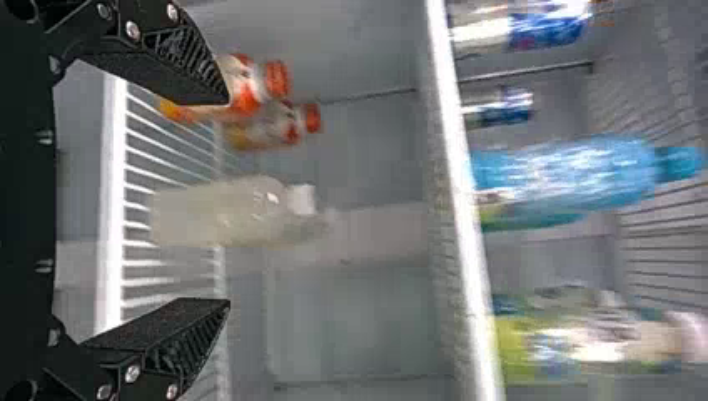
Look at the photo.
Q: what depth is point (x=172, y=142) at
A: Around 411 mm.
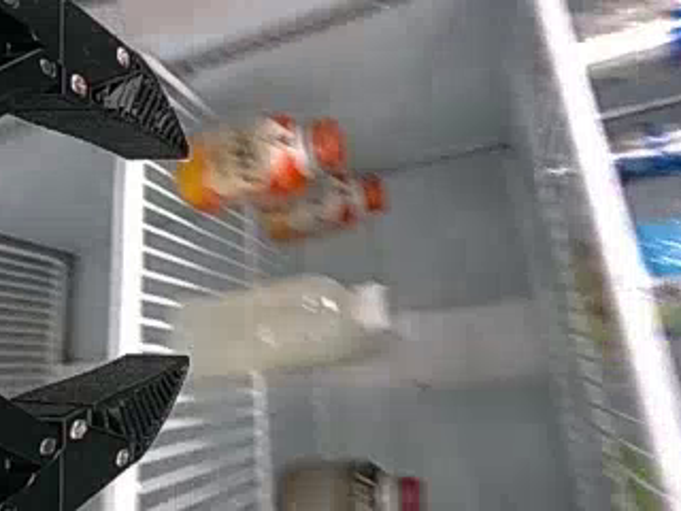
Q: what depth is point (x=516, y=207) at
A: Around 560 mm.
